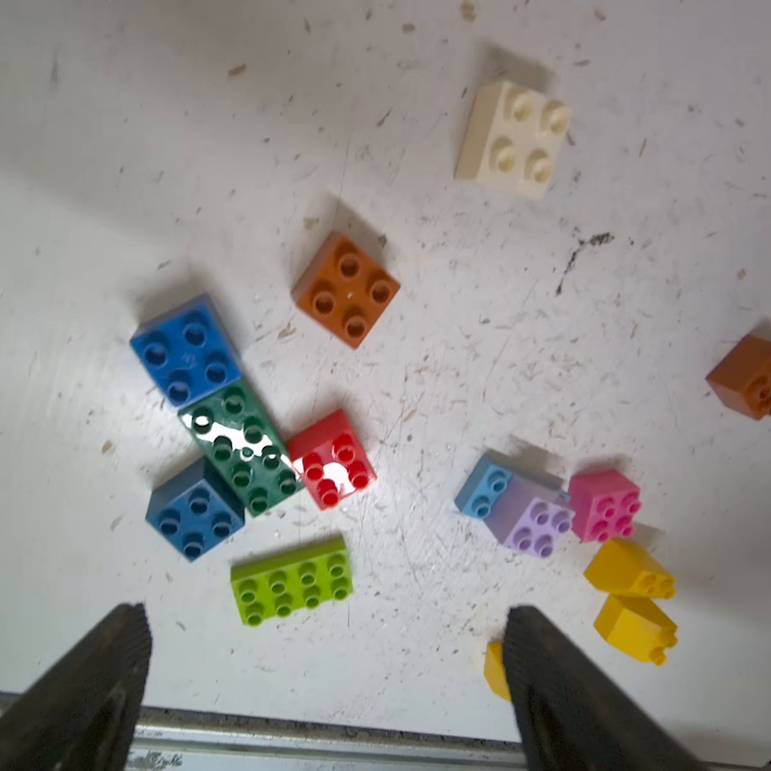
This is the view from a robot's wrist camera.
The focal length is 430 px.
(1) How far must I translate sideways so my jaws align with the green long brick seen at <297, 579>?
Solution: Left by 0.016 m.
(2) how far is the brown lego brick seen at <755, 376> away from the gripper tips
A) 0.272 m
B) 0.190 m
Solution: A
(3) Would the gripper have to move left or right to meet the lilac brick seen at <528, 520>?
A) right
B) left
Solution: A
